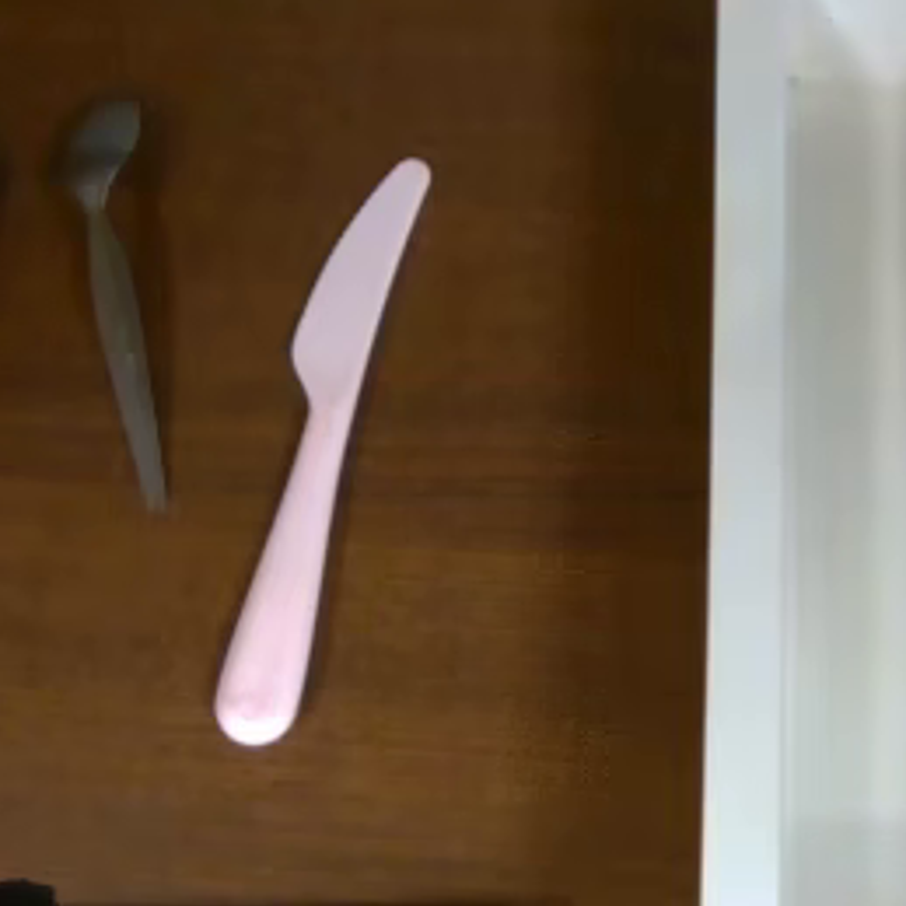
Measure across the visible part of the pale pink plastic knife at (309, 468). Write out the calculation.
Real size ≈ 16.4 cm
Opposite edges: (241, 743), (380, 187)
Size in the image = √((380 - 241)² + (743 - 187)²) = 573 px
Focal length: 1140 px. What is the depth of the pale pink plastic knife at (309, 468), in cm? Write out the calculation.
Distance from the camera = focal length · real size / size in the image = 1140 · 16.4 / 573 = 32.6 cm
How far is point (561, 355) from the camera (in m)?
0.326
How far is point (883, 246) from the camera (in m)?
0.333
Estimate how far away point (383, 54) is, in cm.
34.6
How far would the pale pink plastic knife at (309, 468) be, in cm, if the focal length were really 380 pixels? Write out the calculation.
Distance from the camera = focal length · real size / size in the image = 380 · 16.4 / 573 = 10.9 cm
